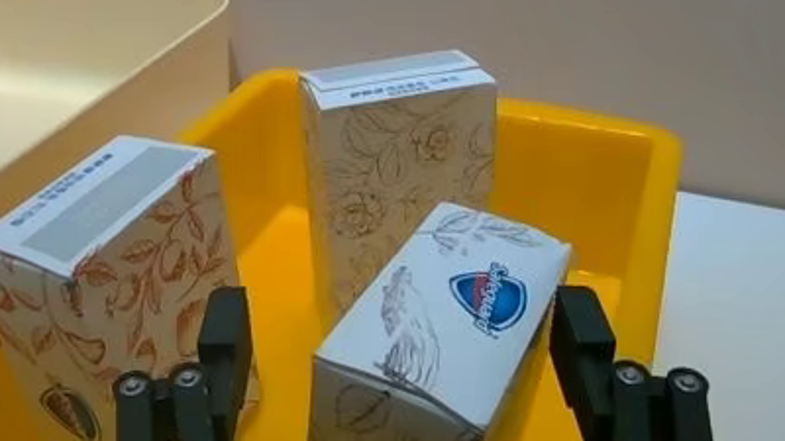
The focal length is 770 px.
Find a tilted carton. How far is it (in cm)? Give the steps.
Location: (442, 326)
Edges: (342, 313), (507, 391)
Apparent size = √((507 - 342)² + (391 - 313)²) = 183 px
Actual size ≈ 3.5 cm
Depth = focal length · actual size / apparent size = 770 · 3.5 / 183 = 14.7 cm
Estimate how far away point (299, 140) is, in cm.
35.3
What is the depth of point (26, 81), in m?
0.502
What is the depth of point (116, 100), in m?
0.321
